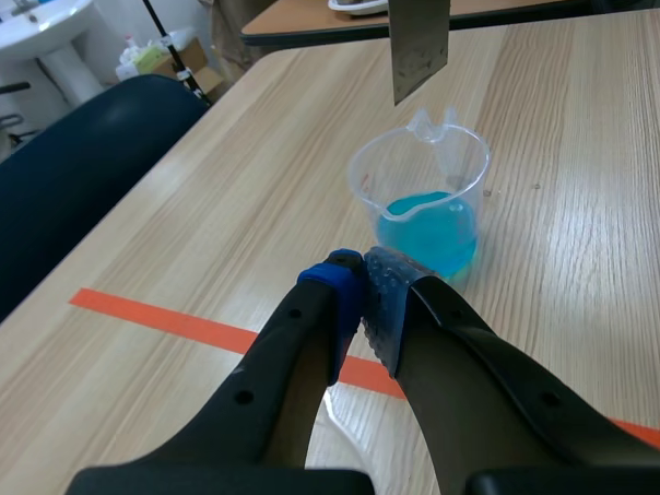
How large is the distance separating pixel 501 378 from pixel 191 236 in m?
0.416

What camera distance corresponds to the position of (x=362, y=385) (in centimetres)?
28.0

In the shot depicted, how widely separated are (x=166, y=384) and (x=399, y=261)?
0.283m

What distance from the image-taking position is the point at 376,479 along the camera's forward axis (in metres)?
0.239

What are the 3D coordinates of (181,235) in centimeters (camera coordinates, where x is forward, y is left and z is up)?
(44.8, 15.4, 1.3)

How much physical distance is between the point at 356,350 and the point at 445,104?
0.318m

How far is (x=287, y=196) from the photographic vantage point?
44.4 cm

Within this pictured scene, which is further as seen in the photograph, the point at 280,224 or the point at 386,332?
the point at 280,224

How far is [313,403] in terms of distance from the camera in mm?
81

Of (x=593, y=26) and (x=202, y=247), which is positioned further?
(x=593, y=26)

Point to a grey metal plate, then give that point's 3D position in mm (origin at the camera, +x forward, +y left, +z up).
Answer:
(419, 34), at (211, -44, 105)

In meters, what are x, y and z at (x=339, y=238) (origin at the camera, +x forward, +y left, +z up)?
(0.381, -0.008, 0.008)

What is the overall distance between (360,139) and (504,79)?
0.179m

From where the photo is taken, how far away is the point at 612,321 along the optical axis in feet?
0.867

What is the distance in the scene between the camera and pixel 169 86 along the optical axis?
0.654m

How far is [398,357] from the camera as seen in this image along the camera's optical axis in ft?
0.307

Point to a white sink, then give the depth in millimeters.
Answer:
[31,23], 1899 millimeters

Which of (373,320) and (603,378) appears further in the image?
(603,378)

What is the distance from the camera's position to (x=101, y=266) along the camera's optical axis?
449mm
